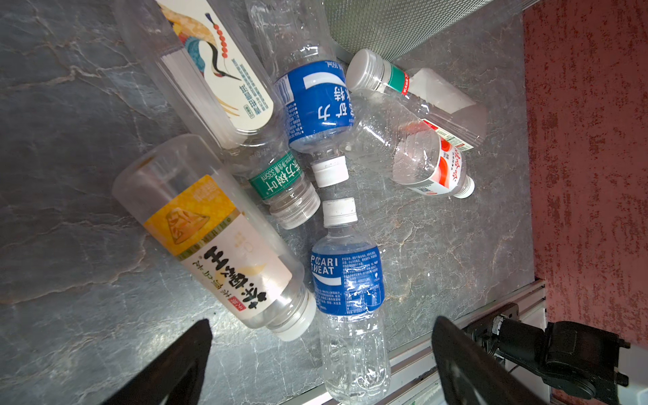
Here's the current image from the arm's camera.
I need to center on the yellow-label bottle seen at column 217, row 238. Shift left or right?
left
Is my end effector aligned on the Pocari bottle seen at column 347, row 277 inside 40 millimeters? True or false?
False.
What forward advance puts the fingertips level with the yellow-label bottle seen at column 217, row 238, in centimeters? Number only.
4.9
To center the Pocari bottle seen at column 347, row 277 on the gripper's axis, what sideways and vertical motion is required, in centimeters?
right 2.2, then down 4.6
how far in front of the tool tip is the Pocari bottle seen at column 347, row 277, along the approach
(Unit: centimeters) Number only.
7.6
